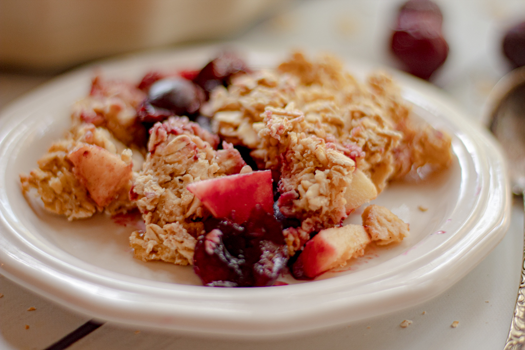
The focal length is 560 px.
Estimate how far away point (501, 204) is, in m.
0.157
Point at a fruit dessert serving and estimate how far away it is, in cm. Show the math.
Location: (240, 166)
Endpoints: (23, 175), (448, 162)
Size in pixels = sqrt((448 - 23)^2 + (175 - 162)^2) = 425 px
Actual size ≈ 12.3 cm
Distance from the camera = focal length * actual size / size in pixels = 560 * 12.3 / 425 = 16.2 cm
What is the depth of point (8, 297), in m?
0.151
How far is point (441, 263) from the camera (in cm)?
13.8
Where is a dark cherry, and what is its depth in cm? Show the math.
Location: (241, 251)
Endpoints: (193, 263), (283, 242)
Size in pixels = sqrt((283 - 193)^2 + (263 - 242)^2) = 92 px
Actual size ≈ 2.4 cm
Distance from the camera = focal length * actual size / size in pixels = 560 * 2.4 / 92 = 14.6 cm
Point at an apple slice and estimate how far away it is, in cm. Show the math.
Location: (236, 194)
Endpoints: (189, 191), (272, 192)
Size in pixels = sqrt((272 - 189)^2 + (192 - 191)^2) = 83 px
Actual size ≈ 2.2 cm
Distance from the camera = focal length * actual size / size in pixels = 560 * 2.2 / 83 = 14.8 cm
